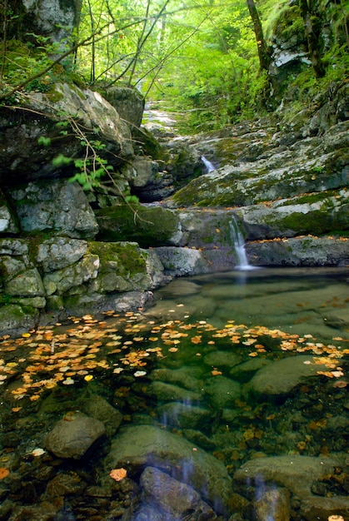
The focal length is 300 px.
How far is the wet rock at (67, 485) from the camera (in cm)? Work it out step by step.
Opposite edges: (46, 487), (85, 484)
True size ≈ 29.0 cm
Apparent size = √((85 − 46)² + (487 − 484)²) = 39 px
Distance from the camera = focal length × true size ÷ apparent size = 300 × 29.0 ÷ 39 = 223.1 cm
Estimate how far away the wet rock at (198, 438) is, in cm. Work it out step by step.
Opposite edges: (183, 429), (215, 448)
True size ≈ 34.6 cm
Apparent size = √((215 − 183)² + (448 − 429)²) = 37 px
Distance from the camera = focal length × true size ÷ apparent size = 300 × 34.6 ÷ 37 = 280.5 cm
